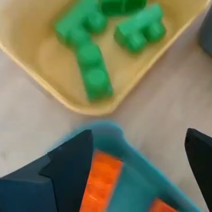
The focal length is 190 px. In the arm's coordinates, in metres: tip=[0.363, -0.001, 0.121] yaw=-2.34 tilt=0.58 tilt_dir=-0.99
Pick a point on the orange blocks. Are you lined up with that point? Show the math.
Orange blocks: pixel (102, 176)
Where the gripper would land: (115, 145)
Offset right in the image ≈ -0.016 m
Offset up in the image ≈ -0.032 m
Image right, in the arm's axes = (cos(yaw), sin(yaw)) = (cos(-2.34), sin(-2.34)) = (-0.696, -0.718)
Image up, in the arm's axes = (-sin(yaw), cos(yaw)) = (0.718, -0.696)
Move = offset right · image right + offset up · image up = -0.016 · (-0.696, -0.718) + (-0.032) · (0.718, -0.696) = (-0.012, 0.034) m
Target = tip + move = (0.363, -0.001) + (-0.012, 0.034) = (0.351, 0.033) m
Length of the move = √((-0.012)² + 0.034²) = 0.036 m
Lined up (within 0.02 m)? 0.036 ≥ 0.02, so no
